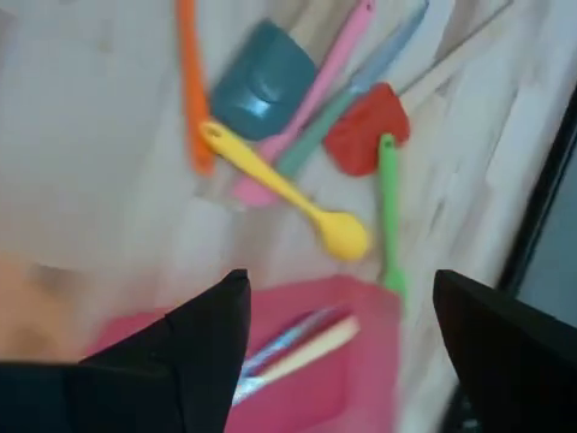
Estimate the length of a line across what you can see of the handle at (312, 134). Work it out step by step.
Actual size ~ 9.7 cm
Opposite edges: (282, 173), (349, 88)
Size in pixels = sqrt((349 - 282)**2 + (173 - 88)**2) = 108 px
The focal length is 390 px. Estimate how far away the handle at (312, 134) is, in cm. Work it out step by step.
Depth = focal length * actual size / size in pixels = 390 * 9.7 / 108 = 35.0 cm
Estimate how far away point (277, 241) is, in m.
0.35
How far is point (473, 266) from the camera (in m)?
0.47
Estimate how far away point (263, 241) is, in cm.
34.2
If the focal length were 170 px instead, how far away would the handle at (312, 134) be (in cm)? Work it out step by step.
Depth = focal length * actual size / size in pixels = 170 * 9.7 / 108 = 15.3 cm
